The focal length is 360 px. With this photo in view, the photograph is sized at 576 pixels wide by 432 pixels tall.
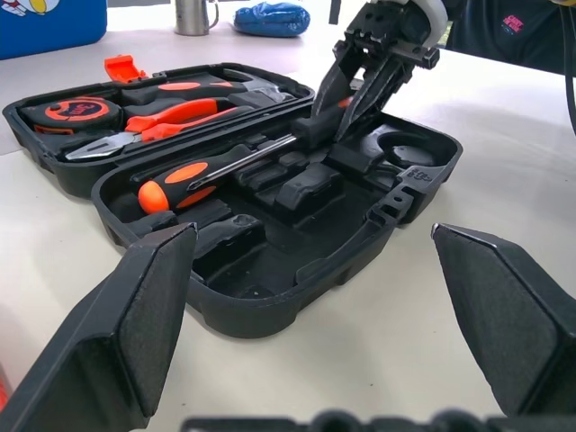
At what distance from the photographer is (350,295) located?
176mm

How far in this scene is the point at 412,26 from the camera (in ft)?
0.856

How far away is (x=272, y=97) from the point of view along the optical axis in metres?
0.343

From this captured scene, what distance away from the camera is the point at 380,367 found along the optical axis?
14.6 cm

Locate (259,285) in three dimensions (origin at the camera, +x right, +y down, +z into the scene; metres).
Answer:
(-0.014, 0.034, 0.180)

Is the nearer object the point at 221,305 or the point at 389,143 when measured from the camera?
the point at 221,305

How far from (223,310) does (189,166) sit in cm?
11.5

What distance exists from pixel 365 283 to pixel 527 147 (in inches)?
11.17

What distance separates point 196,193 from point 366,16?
18.9 cm

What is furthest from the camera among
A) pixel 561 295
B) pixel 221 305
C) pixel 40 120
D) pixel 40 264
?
pixel 40 120

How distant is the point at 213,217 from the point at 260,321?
3.24 inches

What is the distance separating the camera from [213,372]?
13.9cm

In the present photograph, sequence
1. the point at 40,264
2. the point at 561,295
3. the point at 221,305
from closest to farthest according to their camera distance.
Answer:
1. the point at 561,295
2. the point at 221,305
3. the point at 40,264

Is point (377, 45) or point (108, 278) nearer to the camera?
point (108, 278)

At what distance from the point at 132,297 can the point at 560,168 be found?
38.1 centimetres

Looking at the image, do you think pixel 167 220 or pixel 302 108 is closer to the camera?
pixel 167 220

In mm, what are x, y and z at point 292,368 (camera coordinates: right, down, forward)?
(2, 61, 143)

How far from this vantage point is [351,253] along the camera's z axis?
0.171 m

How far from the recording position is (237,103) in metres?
0.336

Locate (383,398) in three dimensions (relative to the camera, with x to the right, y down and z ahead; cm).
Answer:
(3.7, 6.9, 13.5)

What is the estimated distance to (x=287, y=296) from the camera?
5.69 inches

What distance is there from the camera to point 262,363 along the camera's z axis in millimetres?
144

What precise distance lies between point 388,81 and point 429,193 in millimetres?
108
